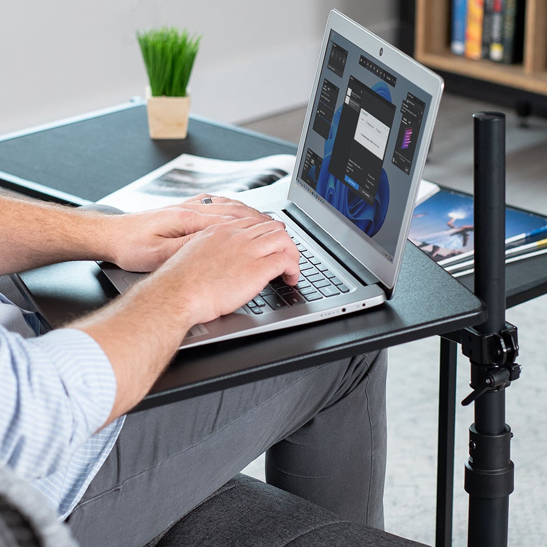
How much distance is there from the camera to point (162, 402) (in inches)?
55.5

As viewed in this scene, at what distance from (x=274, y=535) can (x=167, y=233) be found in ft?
1.17

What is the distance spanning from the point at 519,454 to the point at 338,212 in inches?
39.0

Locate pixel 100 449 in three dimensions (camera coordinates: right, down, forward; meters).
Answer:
(-0.17, 0.17, 1.49)

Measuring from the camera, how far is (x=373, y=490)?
1.92m

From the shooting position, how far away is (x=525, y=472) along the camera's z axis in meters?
2.54

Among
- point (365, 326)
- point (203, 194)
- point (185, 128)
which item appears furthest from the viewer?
point (185, 128)

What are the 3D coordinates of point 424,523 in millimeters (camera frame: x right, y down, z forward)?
(234, 390, 2380)

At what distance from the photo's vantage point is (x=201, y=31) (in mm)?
4207

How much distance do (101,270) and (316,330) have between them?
32 centimetres

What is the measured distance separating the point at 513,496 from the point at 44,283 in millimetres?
1056

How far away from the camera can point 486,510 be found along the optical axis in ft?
5.67

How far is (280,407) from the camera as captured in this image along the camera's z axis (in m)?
1.73

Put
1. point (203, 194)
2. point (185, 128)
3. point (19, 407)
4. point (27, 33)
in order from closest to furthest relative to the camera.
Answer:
point (19, 407) → point (203, 194) → point (185, 128) → point (27, 33)

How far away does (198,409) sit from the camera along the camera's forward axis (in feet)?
5.30

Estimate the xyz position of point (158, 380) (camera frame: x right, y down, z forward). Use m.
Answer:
(-0.11, 0.10, 1.42)

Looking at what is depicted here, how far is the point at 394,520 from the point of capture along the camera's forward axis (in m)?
2.39

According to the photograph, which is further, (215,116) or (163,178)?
(215,116)

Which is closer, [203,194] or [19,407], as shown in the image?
[19,407]

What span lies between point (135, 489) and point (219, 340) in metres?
0.19

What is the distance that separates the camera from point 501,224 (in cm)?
160

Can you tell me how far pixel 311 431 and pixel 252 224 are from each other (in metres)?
0.35

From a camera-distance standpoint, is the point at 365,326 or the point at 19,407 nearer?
the point at 19,407
